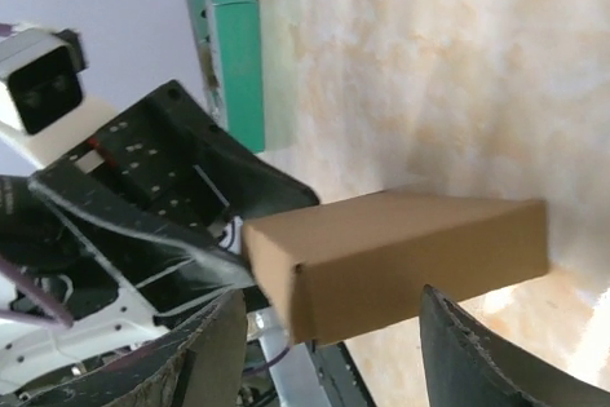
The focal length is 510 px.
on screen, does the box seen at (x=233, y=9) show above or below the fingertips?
Above.
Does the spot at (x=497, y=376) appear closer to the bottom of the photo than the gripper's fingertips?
Yes.
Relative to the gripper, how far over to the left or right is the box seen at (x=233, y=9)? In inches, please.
Left by 3.8 inches.
